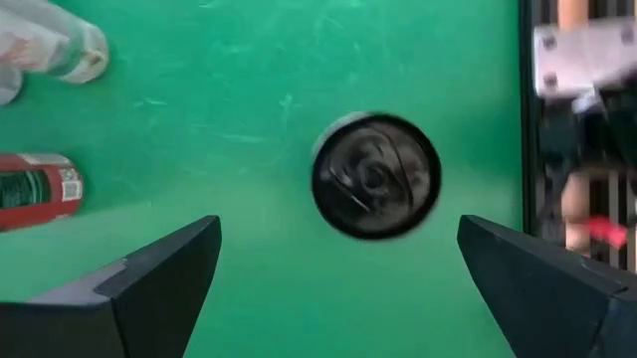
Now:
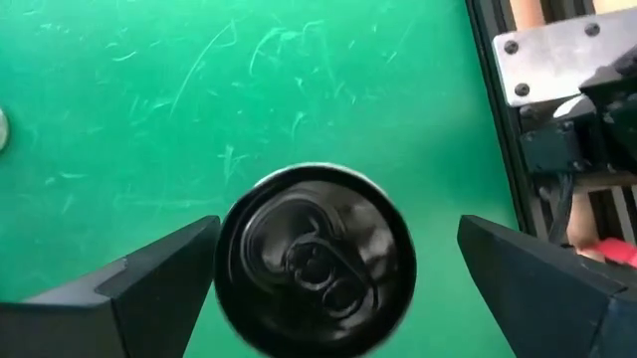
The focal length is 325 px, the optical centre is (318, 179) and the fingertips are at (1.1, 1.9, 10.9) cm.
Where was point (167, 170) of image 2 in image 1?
[235, 108]
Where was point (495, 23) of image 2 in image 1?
[540, 12]
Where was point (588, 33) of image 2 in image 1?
[623, 39]
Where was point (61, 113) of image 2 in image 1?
[152, 48]
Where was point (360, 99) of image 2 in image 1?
[408, 71]
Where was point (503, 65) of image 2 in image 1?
[538, 58]
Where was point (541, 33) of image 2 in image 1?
[580, 35]
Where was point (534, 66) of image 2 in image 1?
[568, 63]
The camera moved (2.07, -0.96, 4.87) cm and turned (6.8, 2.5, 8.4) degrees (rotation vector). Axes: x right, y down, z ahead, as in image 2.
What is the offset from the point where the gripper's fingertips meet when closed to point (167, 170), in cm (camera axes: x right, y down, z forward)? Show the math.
Match in image 1: (235, 108)
Lens distortion: small
Without the rotation = (235, 108) rotated by (-6.8, -2.5, -8.4) degrees = (215, 161)
Disparity in x = 215 − 167 = 48 px
Pixels from centre = 215 − 318 = -103 px
Depth = (focal length × move right − pixels from centre × move ahead) / disparity = (325 × 2.07 − (-103) × 4.87) / 48 = (672.75 − (-501.61)) / 48 = 1174.36 / 48 = 24.5 cm
Right of the camera = (x − centre x) × depth / focal length = (167 − 318) × 24.5 / 325 = -11.4 cm
Down from the camera = (y − centre y) × depth / focal length = (170 − 179) × 24.5 / 325 = -0.7 cm
From the fingertips = (right, down, depth) − fingertips = (-11.4, -0.7, 24.5) − (1.1, 1.9, 10.9) = (-12.5, -2.6, 13.6) cm
Would closing now pinch that exact spot? no
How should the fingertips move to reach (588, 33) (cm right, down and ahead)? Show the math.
Match in image 1: (623, 39)
Lens distortion: small, but the point shifts too little to triangulate reliably
Estimated depth ≈ 21.2 cm
Right of the camera ≈ 17.9 cm
Down from the camera ≈ -9.7 cm
From the fingertips = (right, down, depth) − fingertips = (17.9, -9.7, 21.2) − (1.1, 1.9, 10.9) = (16.8, -11.6, 10.3) cm
Would closing now pinch that exact spot? no
